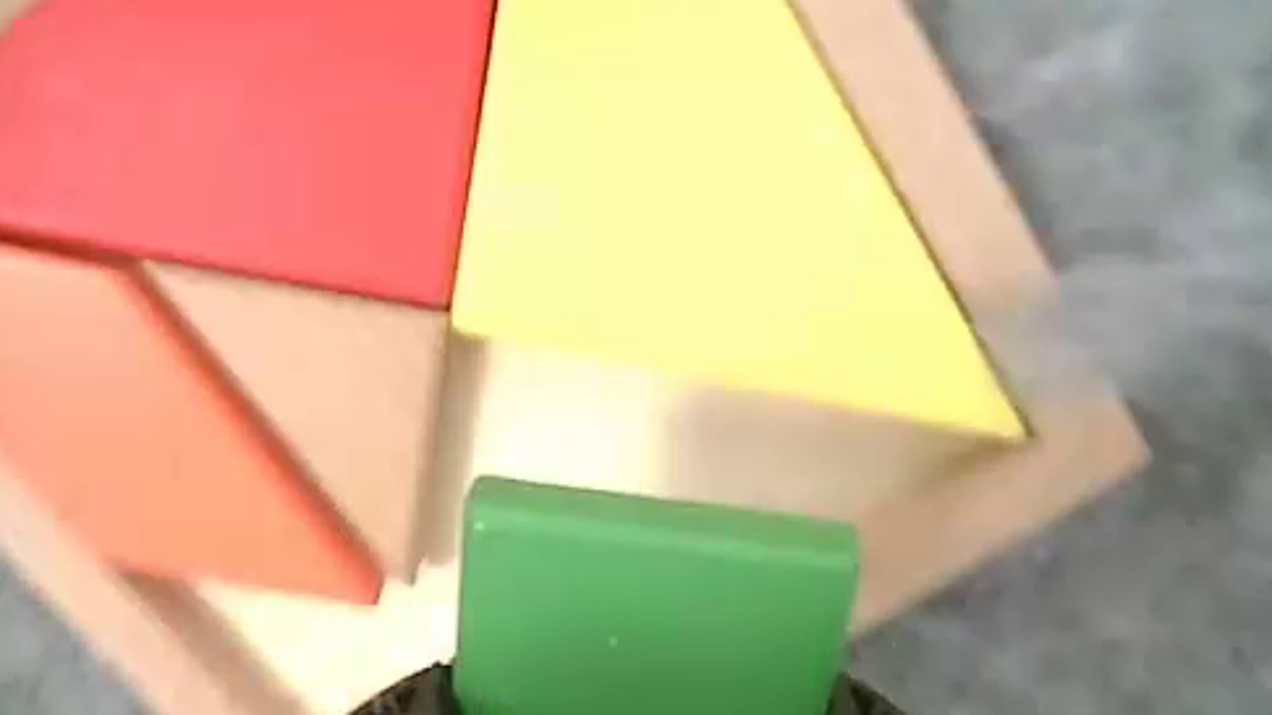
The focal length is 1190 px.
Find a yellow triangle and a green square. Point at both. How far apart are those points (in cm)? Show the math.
Yellow triangle: at (684, 208), depth ~ 13.3 cm
Green square: at (647, 663), depth ~ 11.6 cm
Gap in the image plane ~ 4.9 cm
Depth gap = 13.3 - 11.6 = 1.7 cm
Total distance = sqrt(gap in the image plane**2 + depth gap**2) = sqrt(4.9**2 + 1.7**2) = 5.2 cm
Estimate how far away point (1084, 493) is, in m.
0.147
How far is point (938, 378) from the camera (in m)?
0.141
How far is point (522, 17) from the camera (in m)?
0.125
